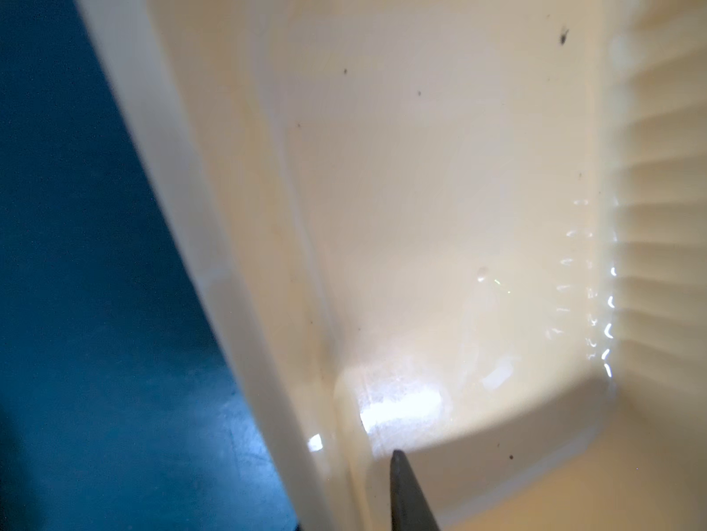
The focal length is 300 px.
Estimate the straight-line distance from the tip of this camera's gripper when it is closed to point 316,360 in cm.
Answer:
3.5

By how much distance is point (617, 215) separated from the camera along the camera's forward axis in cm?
12.7

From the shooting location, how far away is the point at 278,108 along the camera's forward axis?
0.318 feet

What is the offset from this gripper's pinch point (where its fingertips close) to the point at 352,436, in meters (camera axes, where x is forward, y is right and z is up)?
(0.030, -0.005, -0.013)

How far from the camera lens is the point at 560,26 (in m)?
0.11

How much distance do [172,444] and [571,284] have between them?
0.18 meters

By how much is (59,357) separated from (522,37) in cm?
18.4

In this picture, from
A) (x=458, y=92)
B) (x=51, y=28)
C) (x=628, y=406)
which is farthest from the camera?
(x=628, y=406)

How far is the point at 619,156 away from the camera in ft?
0.40

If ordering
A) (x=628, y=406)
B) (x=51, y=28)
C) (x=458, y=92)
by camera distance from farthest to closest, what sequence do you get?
(x=628, y=406) > (x=458, y=92) > (x=51, y=28)

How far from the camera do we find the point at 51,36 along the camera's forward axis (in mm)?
81

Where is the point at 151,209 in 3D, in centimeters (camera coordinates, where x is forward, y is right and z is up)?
(9.4, -6.1, 1.6)

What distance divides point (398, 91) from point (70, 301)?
12.0cm

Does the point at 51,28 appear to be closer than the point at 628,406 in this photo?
Yes

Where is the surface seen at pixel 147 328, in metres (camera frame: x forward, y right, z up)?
(0.100, -0.067, -0.020)

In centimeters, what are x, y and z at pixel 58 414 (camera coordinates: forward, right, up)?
(10.0, -9.7, -4.6)

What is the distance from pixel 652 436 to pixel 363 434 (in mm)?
134

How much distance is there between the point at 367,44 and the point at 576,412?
18.3 cm

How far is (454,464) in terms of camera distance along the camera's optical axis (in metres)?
0.14

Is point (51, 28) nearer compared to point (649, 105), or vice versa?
point (51, 28)

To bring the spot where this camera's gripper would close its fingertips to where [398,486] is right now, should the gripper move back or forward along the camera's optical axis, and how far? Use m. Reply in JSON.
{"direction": "back", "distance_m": 0.020}

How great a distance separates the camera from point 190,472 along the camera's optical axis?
114mm

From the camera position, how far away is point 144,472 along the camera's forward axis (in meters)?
0.11

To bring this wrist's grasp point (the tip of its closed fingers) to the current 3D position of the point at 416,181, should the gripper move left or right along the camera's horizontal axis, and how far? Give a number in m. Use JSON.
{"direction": "right", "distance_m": 0.019}

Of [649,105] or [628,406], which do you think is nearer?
[649,105]

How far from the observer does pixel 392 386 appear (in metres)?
0.12

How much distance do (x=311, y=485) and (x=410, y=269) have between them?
0.312 ft
